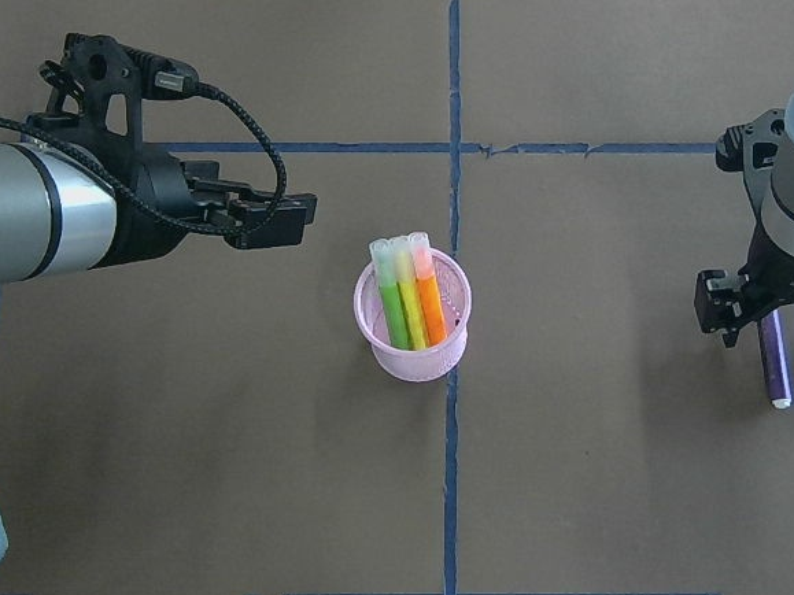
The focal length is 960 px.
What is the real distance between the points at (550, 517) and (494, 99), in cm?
39.0
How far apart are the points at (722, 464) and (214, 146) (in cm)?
53.6
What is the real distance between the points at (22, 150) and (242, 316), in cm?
34.6
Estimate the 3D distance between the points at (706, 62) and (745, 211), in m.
0.16
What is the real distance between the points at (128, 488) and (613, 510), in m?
0.40
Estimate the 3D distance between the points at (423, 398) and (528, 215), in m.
0.19
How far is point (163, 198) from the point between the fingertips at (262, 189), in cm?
14.5
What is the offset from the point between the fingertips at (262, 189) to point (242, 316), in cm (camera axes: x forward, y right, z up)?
12.2, -4.5, -10.1
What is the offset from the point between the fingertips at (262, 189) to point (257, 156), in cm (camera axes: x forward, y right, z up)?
16.7, -4.2, 4.3
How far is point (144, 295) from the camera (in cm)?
84.8
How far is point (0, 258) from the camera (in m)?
0.48
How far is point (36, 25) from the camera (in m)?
0.94
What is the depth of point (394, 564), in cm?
76.5
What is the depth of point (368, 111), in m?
0.91
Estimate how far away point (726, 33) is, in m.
0.94
